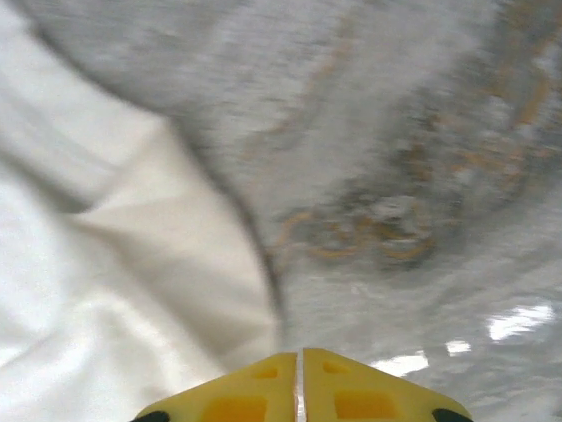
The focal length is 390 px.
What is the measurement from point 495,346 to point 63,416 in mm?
165

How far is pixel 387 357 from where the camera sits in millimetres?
132

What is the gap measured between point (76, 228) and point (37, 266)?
0.091ft

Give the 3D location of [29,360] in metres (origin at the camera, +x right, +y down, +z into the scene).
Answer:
(-0.103, 0.062, 0.162)

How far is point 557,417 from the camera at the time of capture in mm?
121

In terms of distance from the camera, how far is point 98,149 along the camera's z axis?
0.14 m

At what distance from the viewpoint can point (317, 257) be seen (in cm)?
13.1

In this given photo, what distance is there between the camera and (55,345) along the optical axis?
15.3 centimetres

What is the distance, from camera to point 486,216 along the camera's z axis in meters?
0.12

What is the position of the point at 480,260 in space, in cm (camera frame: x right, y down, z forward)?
(6.2, 1.5, 11.8)

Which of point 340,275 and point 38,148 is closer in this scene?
point 340,275

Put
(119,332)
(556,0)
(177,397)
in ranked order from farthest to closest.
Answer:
1. (119,332)
2. (556,0)
3. (177,397)

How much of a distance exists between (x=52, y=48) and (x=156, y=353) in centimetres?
11.3

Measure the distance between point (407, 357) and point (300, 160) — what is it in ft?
0.25

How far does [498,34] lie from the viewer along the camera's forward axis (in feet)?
0.34

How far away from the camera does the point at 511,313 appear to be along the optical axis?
11.9 cm

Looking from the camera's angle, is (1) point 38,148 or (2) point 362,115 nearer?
(2) point 362,115

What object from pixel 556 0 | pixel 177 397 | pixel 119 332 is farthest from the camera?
pixel 119 332

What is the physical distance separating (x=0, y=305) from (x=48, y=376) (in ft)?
0.13

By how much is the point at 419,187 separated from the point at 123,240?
0.347 ft

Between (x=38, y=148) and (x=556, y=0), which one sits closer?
(x=556, y=0)

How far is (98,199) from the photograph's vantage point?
148 mm

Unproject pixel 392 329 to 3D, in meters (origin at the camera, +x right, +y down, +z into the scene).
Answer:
(0.038, 0.040, 0.129)
